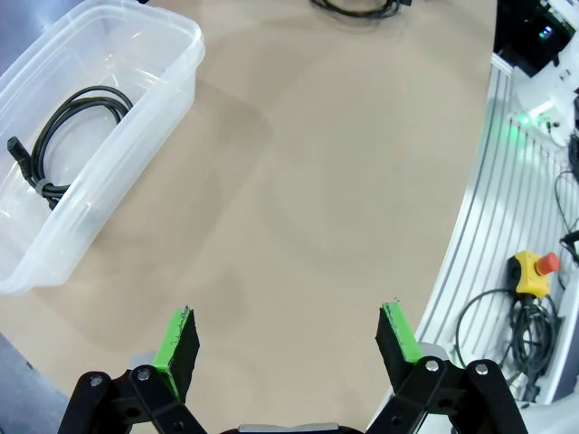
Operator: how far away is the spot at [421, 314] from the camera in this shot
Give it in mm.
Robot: Roughly 357 mm.
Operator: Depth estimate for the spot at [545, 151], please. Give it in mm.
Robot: Around 670 mm.
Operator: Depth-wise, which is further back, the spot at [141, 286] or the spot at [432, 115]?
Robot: The spot at [432, 115] sits farther back.
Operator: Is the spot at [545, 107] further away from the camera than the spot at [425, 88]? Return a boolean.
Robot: true
